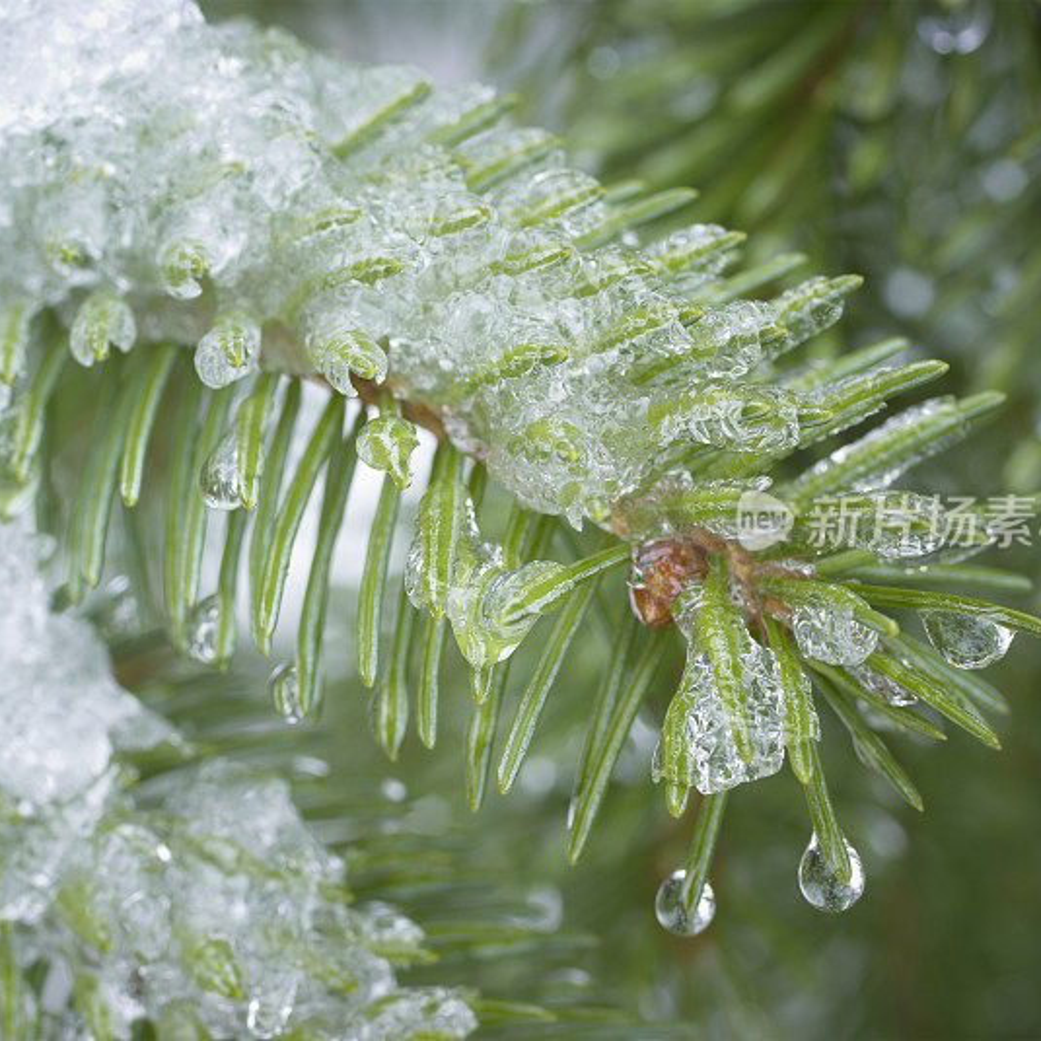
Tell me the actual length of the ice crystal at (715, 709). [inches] 0.5
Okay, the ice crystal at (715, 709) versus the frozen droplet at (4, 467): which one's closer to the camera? ice crystal
